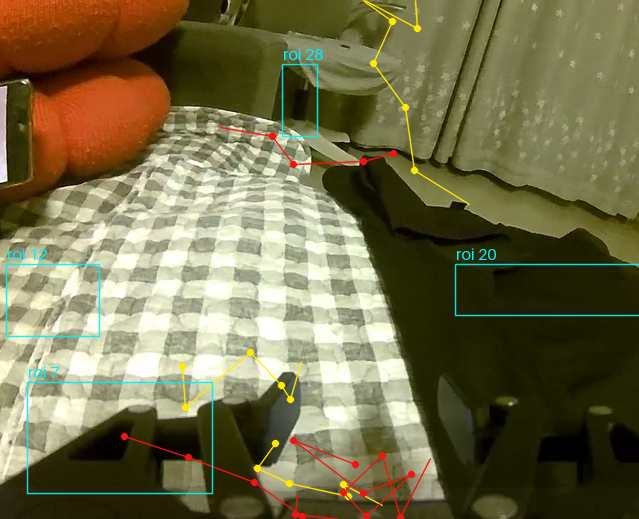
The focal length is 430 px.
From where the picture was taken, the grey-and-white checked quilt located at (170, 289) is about 0.263 m away.
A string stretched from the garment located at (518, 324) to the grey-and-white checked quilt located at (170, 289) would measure 0.245 m.
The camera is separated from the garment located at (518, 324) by 0.297 m.
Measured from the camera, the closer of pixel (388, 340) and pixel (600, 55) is pixel (388, 340).
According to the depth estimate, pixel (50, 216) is 0.339 m from the camera.
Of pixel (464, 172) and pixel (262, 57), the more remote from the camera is pixel (464, 172).
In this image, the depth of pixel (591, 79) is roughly 1.583 m.
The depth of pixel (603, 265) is 0.413 m.
